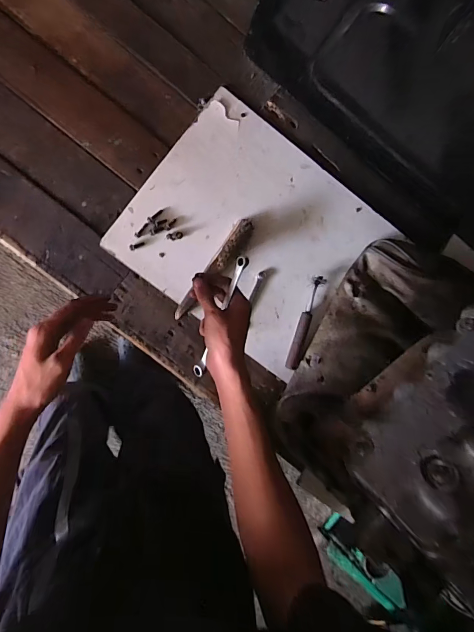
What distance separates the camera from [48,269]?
59.0 cm

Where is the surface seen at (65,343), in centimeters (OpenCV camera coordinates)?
(-18.6, 2.6, 38.8)

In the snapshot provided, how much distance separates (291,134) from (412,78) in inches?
9.47

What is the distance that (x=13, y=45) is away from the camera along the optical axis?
53.3 centimetres

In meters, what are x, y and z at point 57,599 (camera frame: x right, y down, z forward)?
(-0.186, 0.282, 0.402)

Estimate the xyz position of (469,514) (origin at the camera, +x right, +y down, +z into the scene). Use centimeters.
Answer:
(23.3, 19.6, 43.8)

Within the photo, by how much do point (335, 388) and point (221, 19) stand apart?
686mm

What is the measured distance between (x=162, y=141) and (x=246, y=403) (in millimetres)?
455

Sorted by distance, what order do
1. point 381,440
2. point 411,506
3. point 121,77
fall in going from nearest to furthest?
1. point 411,506
2. point 381,440
3. point 121,77

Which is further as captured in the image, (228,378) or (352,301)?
(352,301)

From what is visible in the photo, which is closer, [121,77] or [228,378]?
[228,378]

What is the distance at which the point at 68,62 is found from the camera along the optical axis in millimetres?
563

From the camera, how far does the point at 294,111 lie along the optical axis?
65.2cm

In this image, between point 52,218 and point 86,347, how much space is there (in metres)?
0.719

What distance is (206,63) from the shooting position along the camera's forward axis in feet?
2.018

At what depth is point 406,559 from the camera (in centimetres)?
46.8

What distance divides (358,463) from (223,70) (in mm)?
655

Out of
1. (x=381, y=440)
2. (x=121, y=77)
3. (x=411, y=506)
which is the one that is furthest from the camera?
(x=121, y=77)

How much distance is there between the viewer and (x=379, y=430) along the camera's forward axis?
0.501 m

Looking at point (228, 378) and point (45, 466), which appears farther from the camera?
point (45, 466)

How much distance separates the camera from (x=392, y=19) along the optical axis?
0.615m

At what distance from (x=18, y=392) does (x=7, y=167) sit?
40.5 centimetres

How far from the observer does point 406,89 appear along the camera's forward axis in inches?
26.59
